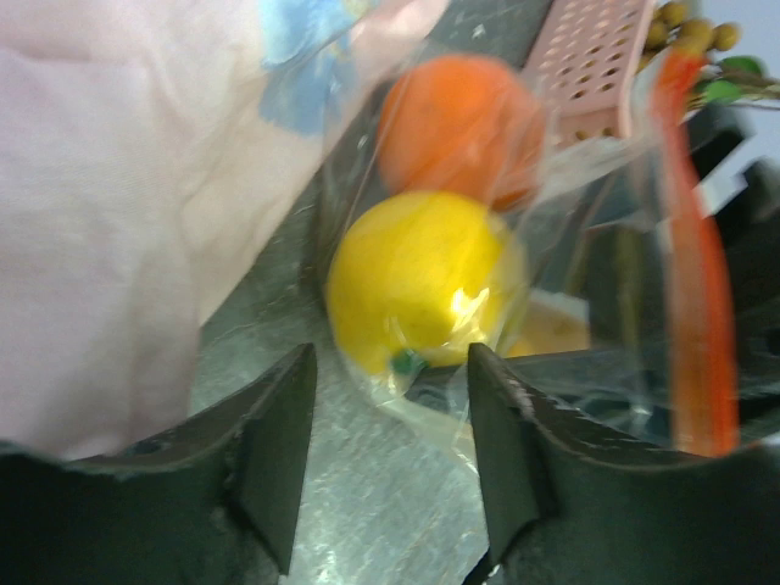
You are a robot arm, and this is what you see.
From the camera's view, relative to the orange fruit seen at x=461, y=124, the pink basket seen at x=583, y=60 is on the right.
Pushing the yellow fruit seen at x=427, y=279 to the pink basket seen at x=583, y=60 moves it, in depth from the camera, farther
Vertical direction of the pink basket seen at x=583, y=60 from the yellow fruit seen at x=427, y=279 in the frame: up
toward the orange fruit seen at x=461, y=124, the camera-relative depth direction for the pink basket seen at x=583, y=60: closer
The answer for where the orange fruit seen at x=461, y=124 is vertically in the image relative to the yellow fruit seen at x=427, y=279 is up.
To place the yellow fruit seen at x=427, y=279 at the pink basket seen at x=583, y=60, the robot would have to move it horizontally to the right in the image.
